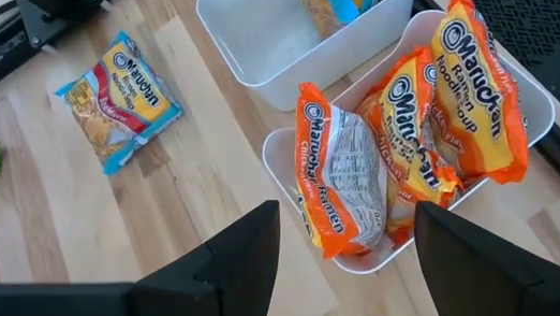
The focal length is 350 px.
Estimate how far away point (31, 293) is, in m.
0.03
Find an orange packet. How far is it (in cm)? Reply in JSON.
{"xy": [394, 106], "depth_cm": 25.8}
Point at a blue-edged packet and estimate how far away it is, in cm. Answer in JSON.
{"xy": [124, 108], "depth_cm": 40.2}
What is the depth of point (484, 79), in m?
0.24
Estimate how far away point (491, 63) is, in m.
0.24
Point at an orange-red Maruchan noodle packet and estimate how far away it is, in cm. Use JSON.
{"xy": [477, 124], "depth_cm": 25.1}
